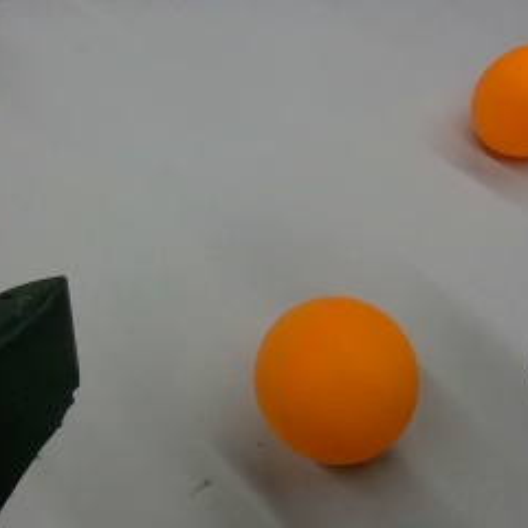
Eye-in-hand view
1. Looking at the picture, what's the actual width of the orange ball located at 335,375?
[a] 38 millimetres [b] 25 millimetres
[a]
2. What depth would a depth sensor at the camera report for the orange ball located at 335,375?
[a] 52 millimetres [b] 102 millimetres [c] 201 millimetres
[b]
